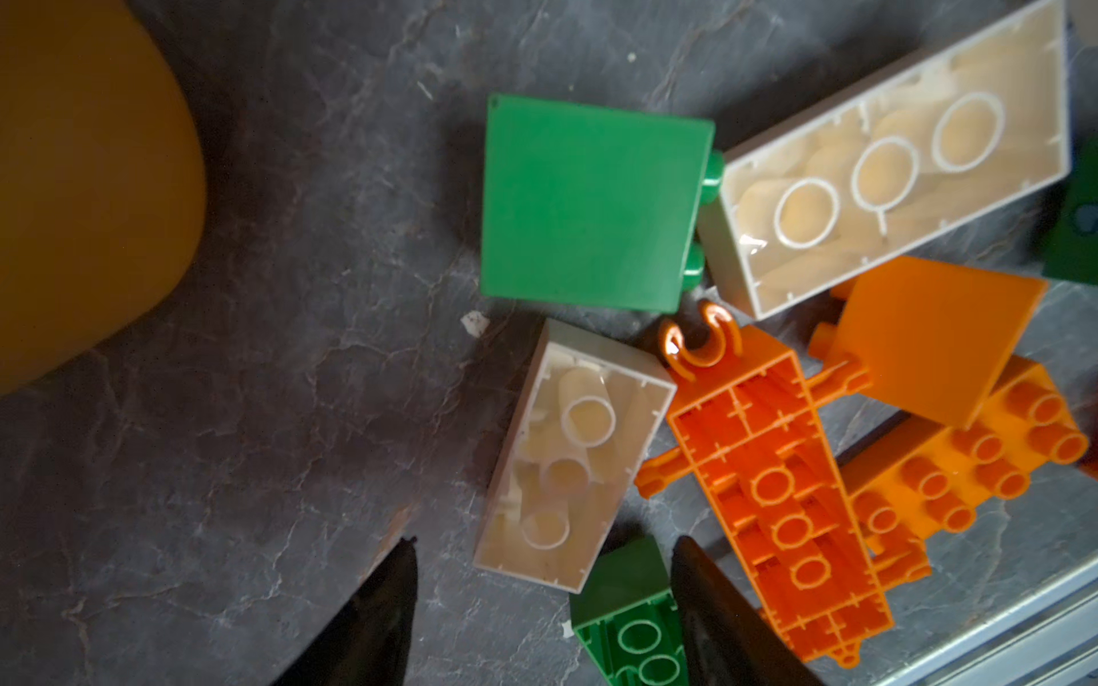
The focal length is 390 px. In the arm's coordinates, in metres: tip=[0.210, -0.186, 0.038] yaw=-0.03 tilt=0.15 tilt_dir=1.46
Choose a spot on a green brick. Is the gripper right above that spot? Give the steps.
Green brick: pixel (630, 599)
Spot straight below the gripper: (544, 532)
Error right in the image ≈ 0.026 m
Error up in the image ≈ -0.025 m
Image right, in the arm's axes = (cos(yaw), sin(yaw)) = (cos(-0.03), sin(-0.03)) = (1.000, -0.030)
Image up, in the arm's axes = (-sin(yaw), cos(yaw)) = (0.030, 1.000)
Move = error right · image right + error up · image up = 0.026 · (1.000, -0.030) + (-0.025) · (0.030, 1.000) = (0.025, -0.026) m
Goal = tip + move = (0.210, -0.186) + (0.025, -0.026) = (0.235, -0.212) m
Length of the move = √(0.025² + (-0.026)²) = 0.036 m
Lined up (within 0.02 m)? 0.036 ≥ 0.02, so no
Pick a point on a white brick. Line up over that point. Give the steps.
White brick: pixel (574, 450)
Spot straight below the gripper: (544, 532)
Error right in the image ≈ 0.008 m
Error up in the image ≈ 0.023 m
Image right, in the arm's axes = (cos(yaw), sin(yaw)) = (cos(-0.03), sin(-0.03)) = (1.000, -0.030)
Image up, in the arm's axes = (-sin(yaw), cos(yaw)) = (0.030, 1.000)
Move = error right · image right + error up · image up = 0.008 · (1.000, -0.030) + 0.023 · (0.030, 1.000) = (0.009, 0.023) m
Goal = tip + move = (0.210, -0.186) + (0.009, 0.023) = (0.219, -0.163) m
Length of the move = √(0.009² + 0.023²) = 0.025 m
Lined up already (within 0.02 m)? 0.025 ≥ 0.02, so no
